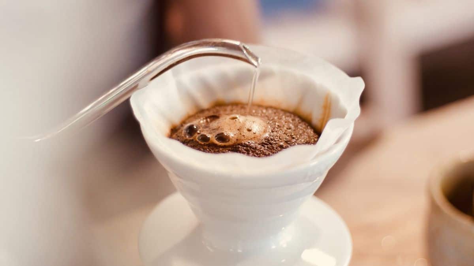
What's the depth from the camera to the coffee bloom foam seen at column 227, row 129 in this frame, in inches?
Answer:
14.4
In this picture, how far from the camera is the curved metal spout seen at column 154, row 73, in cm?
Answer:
35.5
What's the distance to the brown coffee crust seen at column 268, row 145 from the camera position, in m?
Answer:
0.359
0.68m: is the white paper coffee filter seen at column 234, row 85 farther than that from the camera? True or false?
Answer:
False.
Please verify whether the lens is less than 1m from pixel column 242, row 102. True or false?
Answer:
True.
